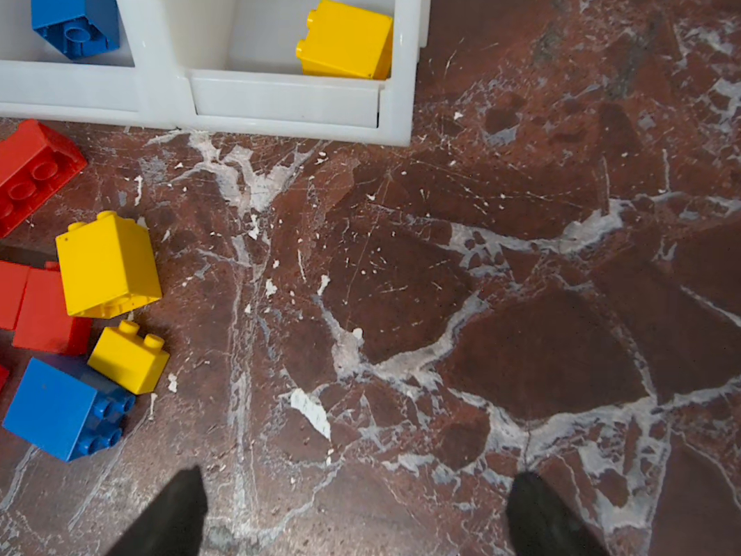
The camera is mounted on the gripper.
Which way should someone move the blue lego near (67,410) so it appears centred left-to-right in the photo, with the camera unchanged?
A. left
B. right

B

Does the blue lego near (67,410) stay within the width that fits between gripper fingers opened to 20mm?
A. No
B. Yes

A

